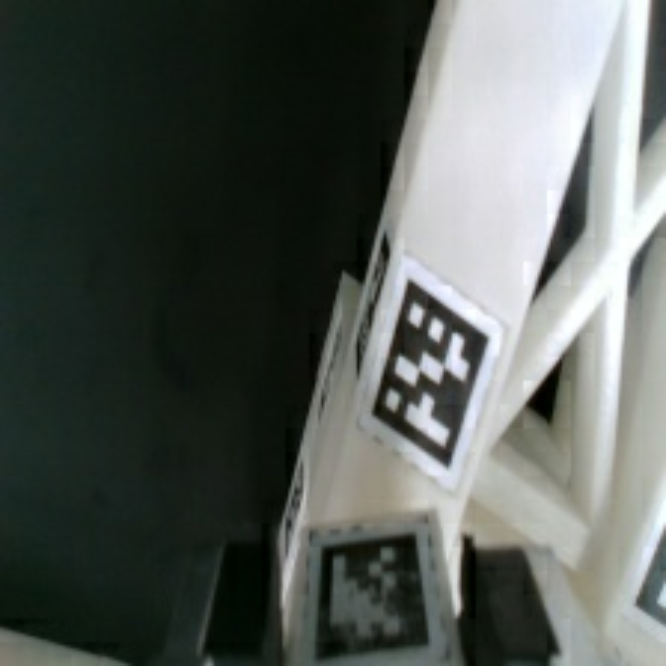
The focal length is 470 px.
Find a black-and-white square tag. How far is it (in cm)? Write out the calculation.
Location: (435, 349)
Edge pixels: (374, 354), (487, 391)
Size in the image = sqrt((487 - 374)^2 + (391 - 354)^2) = 119 px
True size: about 2.7 cm
Depth = focal length * true size / size in the image = 470 * 2.7 / 119 = 10.7 cm
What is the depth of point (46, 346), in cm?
21.2
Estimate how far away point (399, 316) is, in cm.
10.8
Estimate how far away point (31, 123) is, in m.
0.196
